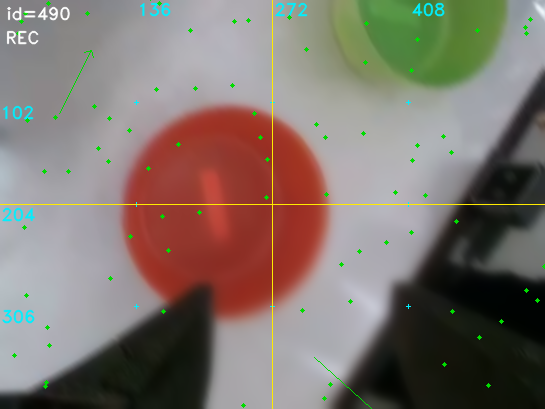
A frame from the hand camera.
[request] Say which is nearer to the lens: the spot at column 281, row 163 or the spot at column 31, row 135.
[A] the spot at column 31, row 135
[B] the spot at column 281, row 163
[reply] A
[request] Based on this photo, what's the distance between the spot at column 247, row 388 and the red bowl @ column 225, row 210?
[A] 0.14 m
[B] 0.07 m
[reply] A
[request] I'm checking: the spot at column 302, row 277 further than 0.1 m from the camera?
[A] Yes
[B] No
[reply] A
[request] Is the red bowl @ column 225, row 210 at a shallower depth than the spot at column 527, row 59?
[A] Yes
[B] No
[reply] A
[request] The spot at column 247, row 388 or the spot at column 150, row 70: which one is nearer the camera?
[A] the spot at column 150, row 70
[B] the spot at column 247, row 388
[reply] A
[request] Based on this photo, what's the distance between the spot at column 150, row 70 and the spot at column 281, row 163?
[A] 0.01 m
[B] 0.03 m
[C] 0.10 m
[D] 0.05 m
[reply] C
